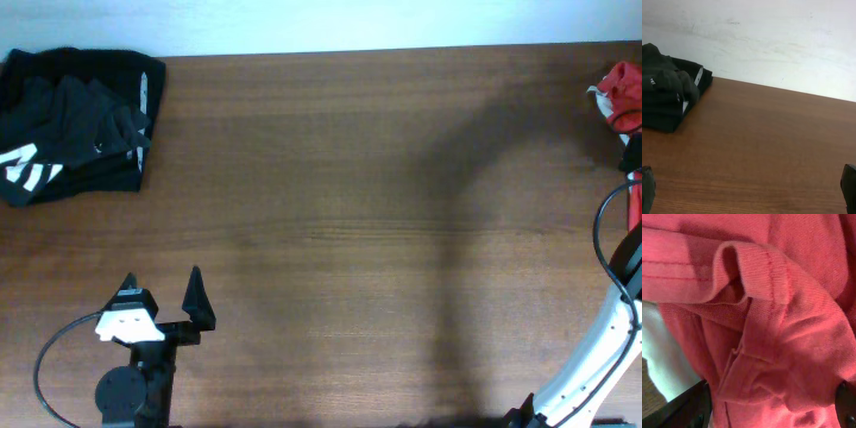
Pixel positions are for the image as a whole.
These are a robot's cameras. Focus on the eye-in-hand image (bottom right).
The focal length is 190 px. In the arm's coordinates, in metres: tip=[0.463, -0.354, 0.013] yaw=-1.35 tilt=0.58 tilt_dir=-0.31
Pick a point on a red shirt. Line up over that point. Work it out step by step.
Red shirt: pixel (793, 333)
Spot straight below the gripper: (773, 391)
Error right in the image: about 0.005 m
Error up in the image: about 0.029 m
Image right, in the arm's axes = (cos(yaw), sin(yaw)) = (cos(-1.35), sin(-1.35)) = (0.219, -0.976)
Image up, in the arm's axes = (-sin(yaw), cos(yaw)) = (0.976, 0.219)
Move = error right * image right + error up * image up = 0.005 * (0.219, -0.976) + 0.029 * (0.976, 0.219) = (0.029, 0.001) m
New position = tip + move = (0.463, -0.354) + (0.029, 0.001) = (0.492, -0.353) m
Length of the move = sqrt(0.029^2 + 0.001^2) = 0.029 m
Lined up before the move (within 0.02 m)? 0.029 >= 0.02, so no
